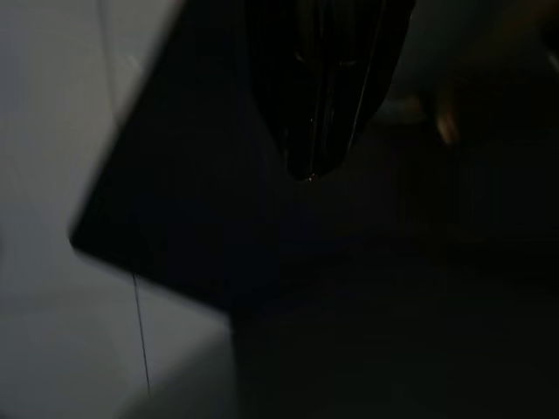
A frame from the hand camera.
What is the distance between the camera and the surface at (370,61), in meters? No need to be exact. roughly 0.07m
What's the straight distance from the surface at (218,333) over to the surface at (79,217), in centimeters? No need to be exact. roughly 38cm
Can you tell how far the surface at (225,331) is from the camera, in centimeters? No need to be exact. roughly 79cm
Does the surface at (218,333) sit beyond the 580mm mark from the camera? yes
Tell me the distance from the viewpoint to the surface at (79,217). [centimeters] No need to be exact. roughly 67cm
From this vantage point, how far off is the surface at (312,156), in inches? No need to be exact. roughly 4in
